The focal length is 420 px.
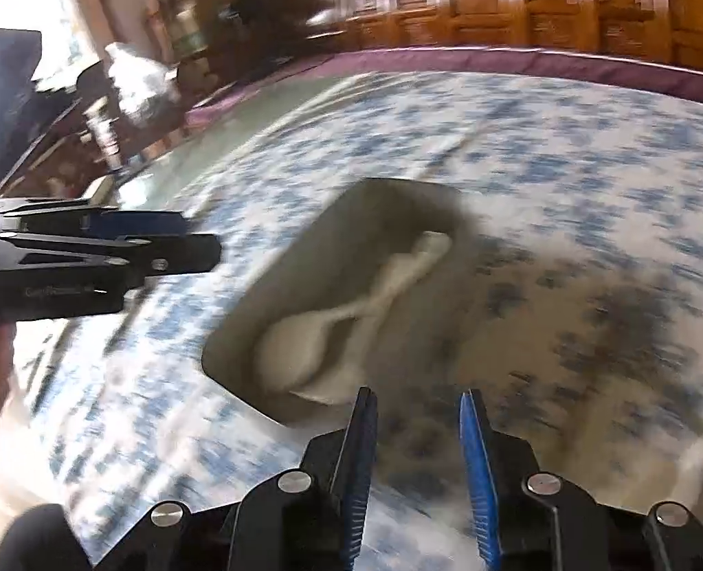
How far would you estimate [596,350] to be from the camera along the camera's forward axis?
0.750ft

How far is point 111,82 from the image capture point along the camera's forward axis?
111.0 cm

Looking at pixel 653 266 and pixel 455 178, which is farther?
pixel 455 178

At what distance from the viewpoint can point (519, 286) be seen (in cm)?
28.6

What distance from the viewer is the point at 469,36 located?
1178 mm

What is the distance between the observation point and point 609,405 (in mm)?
201

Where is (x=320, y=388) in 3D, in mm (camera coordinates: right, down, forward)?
(-21, 67, 270)

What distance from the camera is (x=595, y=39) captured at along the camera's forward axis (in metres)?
0.91

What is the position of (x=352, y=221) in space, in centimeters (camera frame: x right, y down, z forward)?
(0.1, -5.4, 35.5)

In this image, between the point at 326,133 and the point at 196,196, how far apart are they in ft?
0.69

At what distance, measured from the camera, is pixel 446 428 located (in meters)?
0.23

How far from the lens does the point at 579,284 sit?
26.9 centimetres

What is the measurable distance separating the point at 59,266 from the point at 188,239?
7.3 centimetres

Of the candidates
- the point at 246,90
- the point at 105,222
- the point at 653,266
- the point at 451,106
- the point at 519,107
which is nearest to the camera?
the point at 105,222

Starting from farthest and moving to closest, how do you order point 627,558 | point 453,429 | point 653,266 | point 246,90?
point 246,90, point 653,266, point 453,429, point 627,558

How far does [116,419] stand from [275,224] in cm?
25.5

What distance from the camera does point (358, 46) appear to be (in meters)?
1.49

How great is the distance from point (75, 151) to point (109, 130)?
0.627ft

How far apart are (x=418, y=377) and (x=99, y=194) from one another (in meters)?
0.62

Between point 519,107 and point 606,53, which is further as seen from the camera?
point 606,53

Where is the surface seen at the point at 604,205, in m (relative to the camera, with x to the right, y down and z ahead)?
(0.217, -0.073, 0.317)

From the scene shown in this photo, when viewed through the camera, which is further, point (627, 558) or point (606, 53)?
point (606, 53)

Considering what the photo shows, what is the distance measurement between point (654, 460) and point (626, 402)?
1.58 inches
